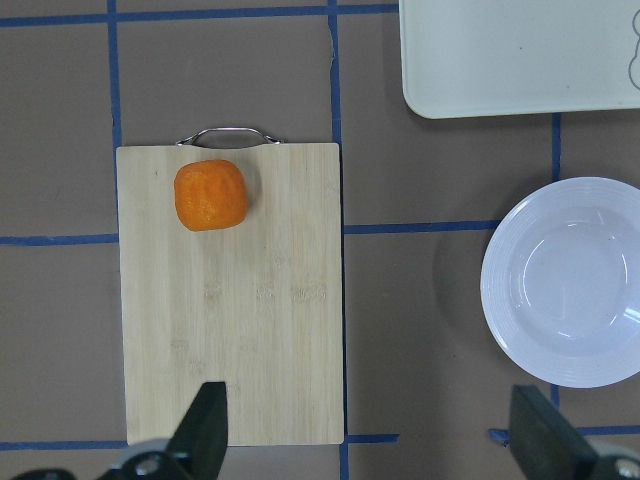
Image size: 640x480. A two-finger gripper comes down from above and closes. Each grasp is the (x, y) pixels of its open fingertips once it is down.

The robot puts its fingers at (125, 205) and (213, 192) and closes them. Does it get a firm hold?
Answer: No

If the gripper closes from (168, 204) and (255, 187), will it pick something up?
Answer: Yes

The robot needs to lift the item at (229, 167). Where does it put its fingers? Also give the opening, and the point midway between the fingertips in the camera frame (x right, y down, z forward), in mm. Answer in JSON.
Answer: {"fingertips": [[168, 197], [255, 193]], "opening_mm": 86, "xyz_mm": [-110, -46, 460]}

